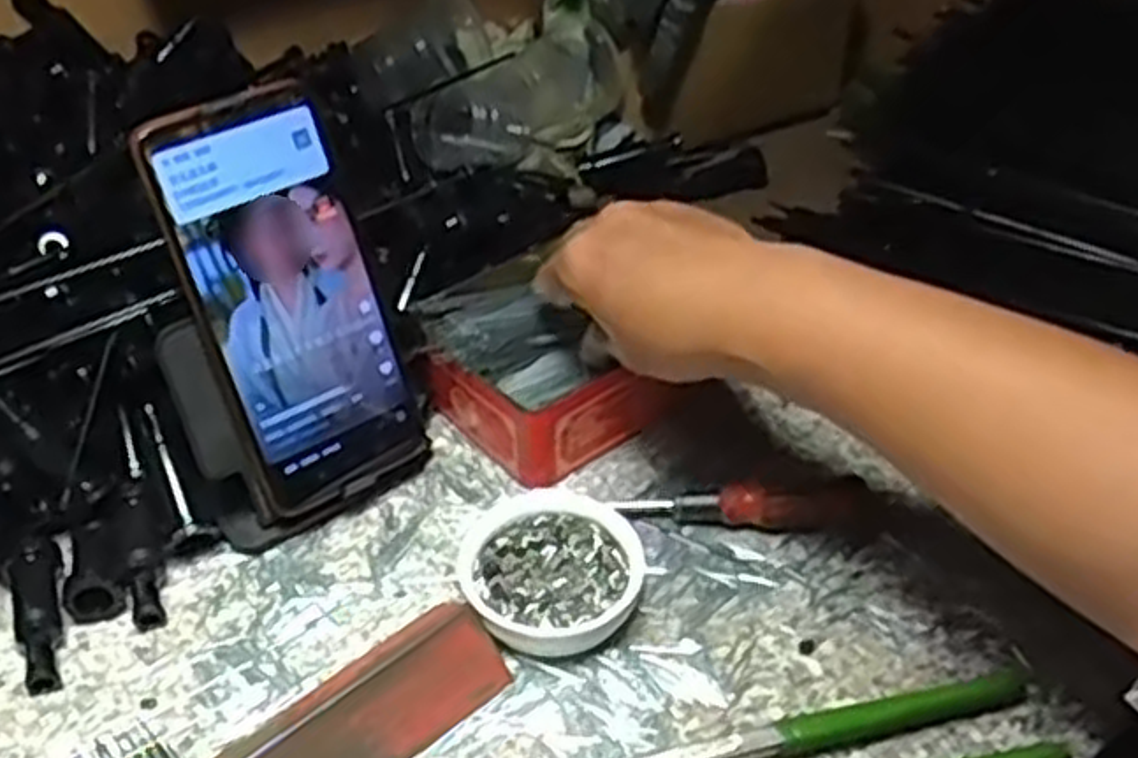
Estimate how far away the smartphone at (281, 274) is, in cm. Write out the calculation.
Edge pixels: (212, 100), (352, 496)
True size across the line of sight ≈ 17.3 cm
Size in pixels = √((352 - 212)² + (496 - 100)²) = 420 px
Focal length ≈ 1140 px
Distance = focal length · true size / size in pixels = 1140 · 17.3 / 420 = 47.0 cm
